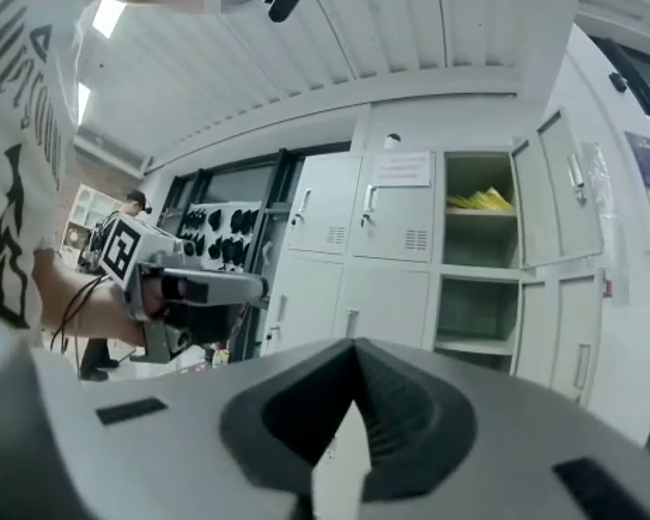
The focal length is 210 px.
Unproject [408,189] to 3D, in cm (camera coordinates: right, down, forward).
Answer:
(28.7, -24.3, 66.7)

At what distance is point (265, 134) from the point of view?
1.906 m

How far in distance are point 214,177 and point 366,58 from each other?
2649 millimetres

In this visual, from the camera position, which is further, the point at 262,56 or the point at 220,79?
the point at 220,79

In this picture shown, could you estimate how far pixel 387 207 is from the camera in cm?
69.1

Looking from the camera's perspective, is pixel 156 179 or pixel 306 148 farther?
pixel 156 179

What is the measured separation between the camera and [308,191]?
0.873m

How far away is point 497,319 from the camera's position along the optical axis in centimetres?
74.9

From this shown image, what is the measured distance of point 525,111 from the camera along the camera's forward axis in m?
0.813

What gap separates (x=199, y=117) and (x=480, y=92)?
117.85 inches

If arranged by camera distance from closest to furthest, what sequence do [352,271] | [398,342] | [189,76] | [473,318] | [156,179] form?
[398,342] < [352,271] < [473,318] < [189,76] < [156,179]

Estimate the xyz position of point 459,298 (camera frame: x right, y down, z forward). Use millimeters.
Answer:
(612, 193, 866)

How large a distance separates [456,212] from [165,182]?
453.4 centimetres

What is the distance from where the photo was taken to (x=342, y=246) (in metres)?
0.745

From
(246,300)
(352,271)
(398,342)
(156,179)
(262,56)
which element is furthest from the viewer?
(156,179)

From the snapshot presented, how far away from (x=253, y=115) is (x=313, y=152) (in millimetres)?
798

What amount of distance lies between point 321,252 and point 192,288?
1.962 ft

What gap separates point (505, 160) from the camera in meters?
0.551

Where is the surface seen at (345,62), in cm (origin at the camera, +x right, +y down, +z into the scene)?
(11.4, -149.3, 120.9)

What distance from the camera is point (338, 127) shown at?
1605mm

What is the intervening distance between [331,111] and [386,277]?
1.579m

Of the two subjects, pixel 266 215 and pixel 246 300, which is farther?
pixel 266 215

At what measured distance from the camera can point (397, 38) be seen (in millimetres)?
917
